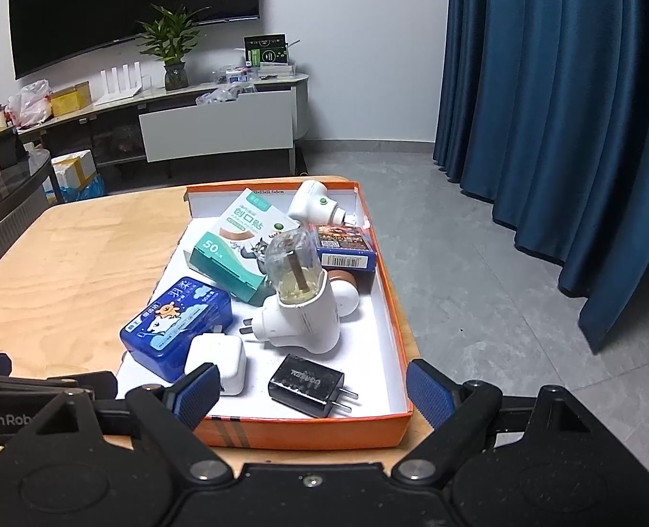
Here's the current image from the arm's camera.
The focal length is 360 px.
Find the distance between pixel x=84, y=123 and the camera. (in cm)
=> Maybe 126 cm.
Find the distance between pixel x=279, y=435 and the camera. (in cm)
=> Maybe 20 cm.
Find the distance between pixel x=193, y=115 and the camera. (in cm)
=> Maybe 123 cm.
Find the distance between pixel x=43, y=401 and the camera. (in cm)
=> Maybe 10 cm.
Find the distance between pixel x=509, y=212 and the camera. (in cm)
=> Maybe 125 cm.
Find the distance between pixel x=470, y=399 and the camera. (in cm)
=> Maybe 8 cm.
